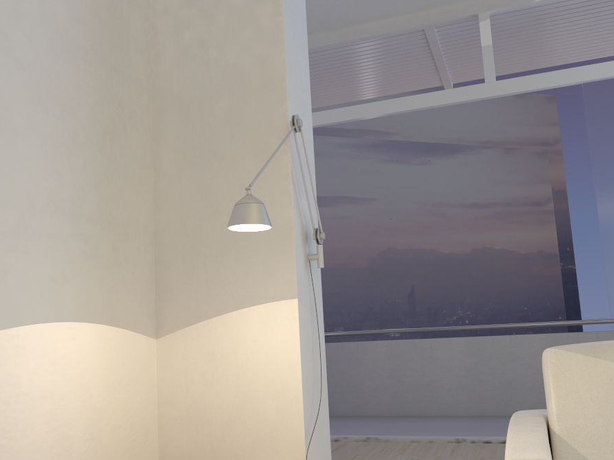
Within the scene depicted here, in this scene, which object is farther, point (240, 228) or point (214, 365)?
point (214, 365)

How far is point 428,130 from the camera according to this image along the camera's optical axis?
36.9ft

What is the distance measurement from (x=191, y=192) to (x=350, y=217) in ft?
23.5

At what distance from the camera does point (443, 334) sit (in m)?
10.2

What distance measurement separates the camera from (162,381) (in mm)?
2795

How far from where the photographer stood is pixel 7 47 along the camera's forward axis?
7.07ft

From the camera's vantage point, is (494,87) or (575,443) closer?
(575,443)

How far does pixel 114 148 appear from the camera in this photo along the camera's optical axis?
268 centimetres

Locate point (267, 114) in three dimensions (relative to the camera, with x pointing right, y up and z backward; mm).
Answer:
(-181, 524, -2791)

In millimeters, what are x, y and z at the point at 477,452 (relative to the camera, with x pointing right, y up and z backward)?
(1229, -1606, -4410)

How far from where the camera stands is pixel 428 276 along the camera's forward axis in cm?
1025

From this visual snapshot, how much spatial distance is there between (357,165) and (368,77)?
3.74 metres

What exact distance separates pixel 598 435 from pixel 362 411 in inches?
164

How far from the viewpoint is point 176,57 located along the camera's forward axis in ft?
9.83

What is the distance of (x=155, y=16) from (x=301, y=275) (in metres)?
1.51

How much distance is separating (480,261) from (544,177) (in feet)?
7.33

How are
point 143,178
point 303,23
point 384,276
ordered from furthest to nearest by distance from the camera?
1. point 384,276
2. point 303,23
3. point 143,178

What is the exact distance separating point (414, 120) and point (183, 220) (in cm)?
889

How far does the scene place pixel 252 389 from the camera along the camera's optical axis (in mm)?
2645

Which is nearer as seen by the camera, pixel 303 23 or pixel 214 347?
pixel 214 347

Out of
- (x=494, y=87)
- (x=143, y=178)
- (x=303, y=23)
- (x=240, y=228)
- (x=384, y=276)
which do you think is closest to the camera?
(x=240, y=228)

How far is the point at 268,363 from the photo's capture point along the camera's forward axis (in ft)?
8.65

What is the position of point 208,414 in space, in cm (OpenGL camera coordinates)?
(-44, -82, -270)
